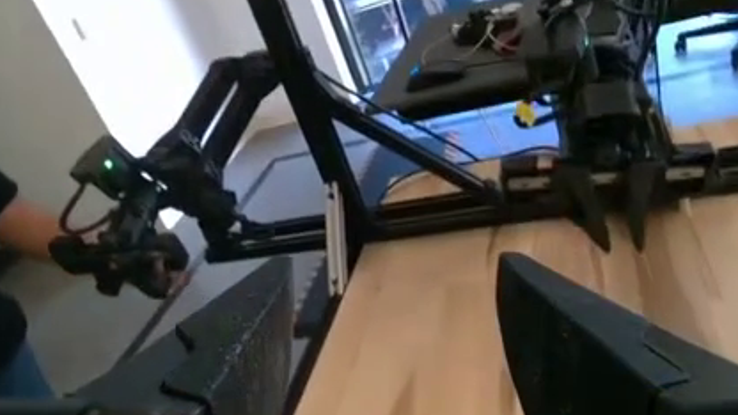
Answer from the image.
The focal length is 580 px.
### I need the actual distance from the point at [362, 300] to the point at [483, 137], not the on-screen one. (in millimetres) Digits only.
431

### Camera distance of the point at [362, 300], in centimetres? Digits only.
74.4

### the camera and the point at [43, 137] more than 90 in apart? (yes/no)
yes

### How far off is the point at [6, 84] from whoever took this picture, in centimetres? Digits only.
302.9

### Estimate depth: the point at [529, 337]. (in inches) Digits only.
3.6

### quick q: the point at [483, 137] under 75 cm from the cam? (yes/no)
no

